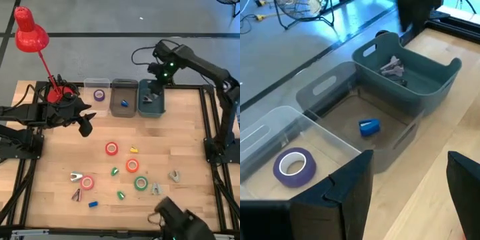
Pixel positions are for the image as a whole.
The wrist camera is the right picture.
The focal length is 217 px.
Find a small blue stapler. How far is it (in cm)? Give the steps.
Pixel: (369, 127)
Edges: (359, 129), (379, 125)
Apparent size = √((379 − 359)² + (129 − 125)²) = 20 px
Real size ≈ 3.9 cm
Depth = focal length × real size / apparent size = 217 × 3.9 / 20 = 42.3 cm
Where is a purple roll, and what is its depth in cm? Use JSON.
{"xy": [295, 165], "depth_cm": 36.9}
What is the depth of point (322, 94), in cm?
42.1
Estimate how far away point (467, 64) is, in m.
0.554
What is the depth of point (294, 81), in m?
1.828
